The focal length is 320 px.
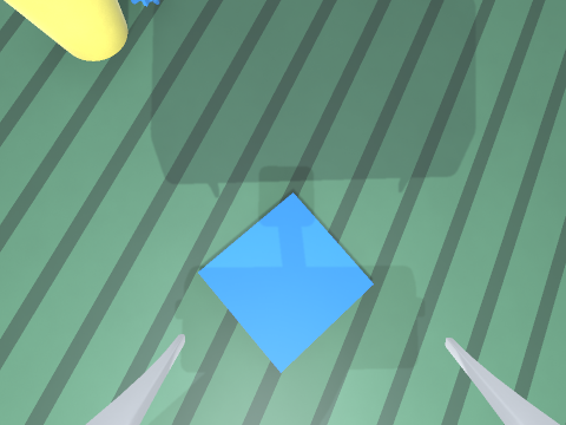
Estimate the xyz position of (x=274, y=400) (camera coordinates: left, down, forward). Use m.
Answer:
(0.005, 0.127, 0.215)

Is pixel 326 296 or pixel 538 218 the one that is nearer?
pixel 326 296

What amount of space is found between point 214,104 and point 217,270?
127 millimetres

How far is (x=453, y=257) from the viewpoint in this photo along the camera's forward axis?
0.774ft

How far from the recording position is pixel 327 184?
24.2 cm

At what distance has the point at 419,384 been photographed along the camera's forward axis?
22.0 centimetres

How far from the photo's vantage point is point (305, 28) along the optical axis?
26.4 cm

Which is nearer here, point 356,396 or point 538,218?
point 356,396

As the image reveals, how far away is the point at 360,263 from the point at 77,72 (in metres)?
0.259

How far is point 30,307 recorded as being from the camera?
0.720 feet

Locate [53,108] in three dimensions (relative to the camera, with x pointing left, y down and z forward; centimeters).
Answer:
(17.0, -7.8, 24.4)

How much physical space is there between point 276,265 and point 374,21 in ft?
0.721

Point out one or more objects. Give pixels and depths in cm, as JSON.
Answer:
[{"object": "tile", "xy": [285, 281], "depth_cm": 22.3}]

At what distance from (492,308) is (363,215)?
11.7cm

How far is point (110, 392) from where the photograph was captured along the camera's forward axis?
21.2 cm

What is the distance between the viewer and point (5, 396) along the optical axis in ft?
0.689

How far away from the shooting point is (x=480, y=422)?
0.711 ft
